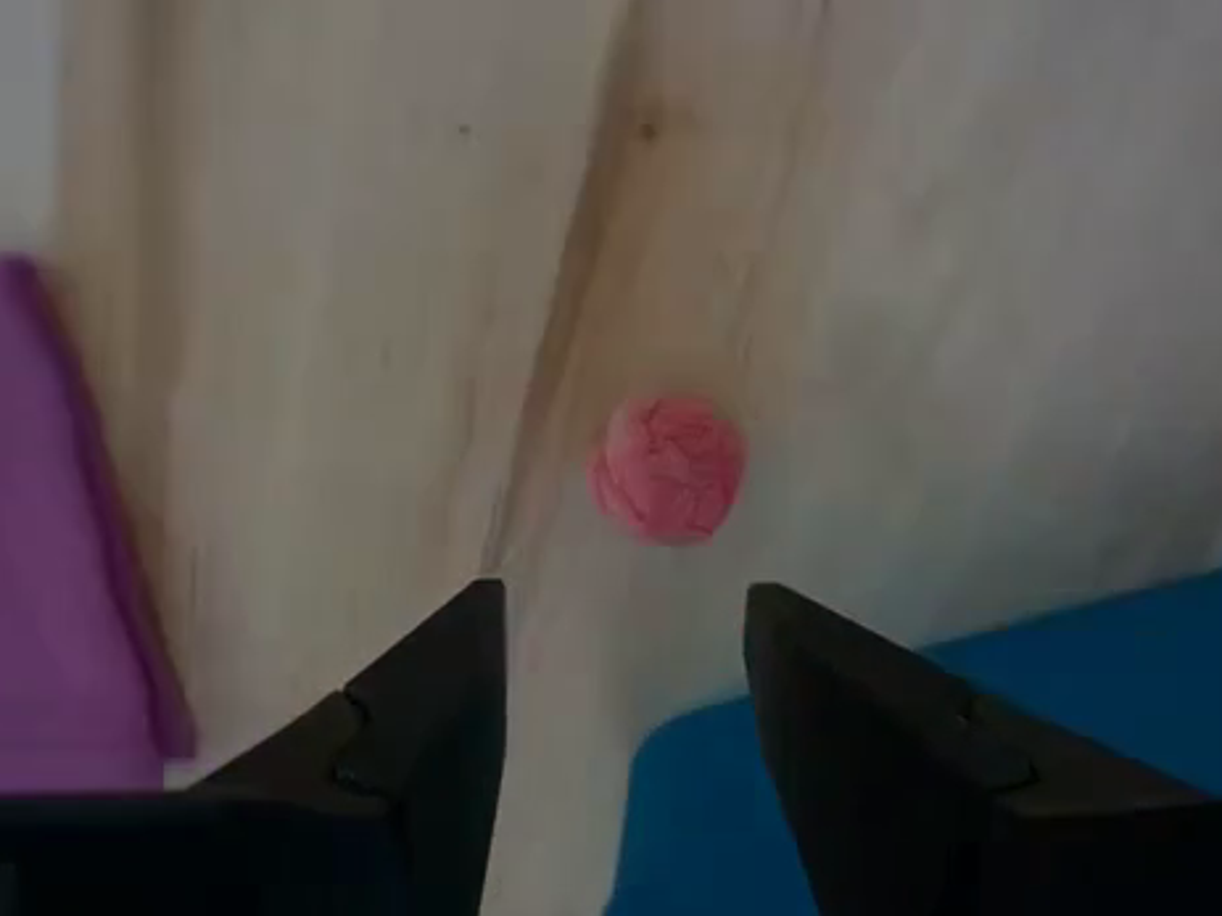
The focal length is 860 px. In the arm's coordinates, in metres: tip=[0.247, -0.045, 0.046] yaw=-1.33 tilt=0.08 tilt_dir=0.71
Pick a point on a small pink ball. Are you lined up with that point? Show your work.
Small pink ball: pixel (669, 468)
Spot straight below the gripper: (614, 501)
Error right in the image ≈ 0.010 m
Error up in the image ≈ 0.007 m
Image right, in the arm's axes = (cos(yaw), sin(yaw)) = (cos(-1.33), sin(-1.33)) = (0.238, -0.971)
Image up, in the arm's axes = (-sin(yaw), cos(yaw)) = (0.971, 0.238)
Move = error right × image right + error up × image up = 0.010 × (0.238, -0.971) + 0.007 × (0.971, 0.238) = (0.009, -0.008) m
Goal = tip + move = (0.247, -0.045) + (0.009, -0.008) = (0.256, -0.053) m
Distance to move = √(0.009² + (-0.008)²) = 0.012 m
Lined up (within 0.02 m)? 0.012 < 0.02, so yes
